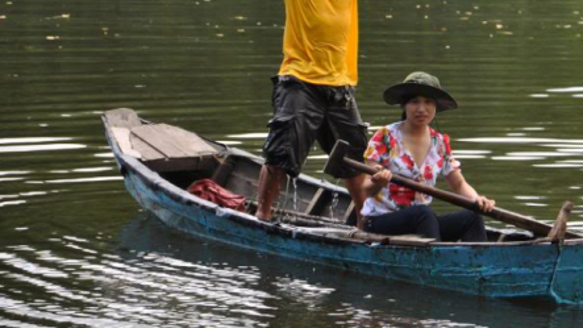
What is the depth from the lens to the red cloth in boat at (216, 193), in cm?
1985.9
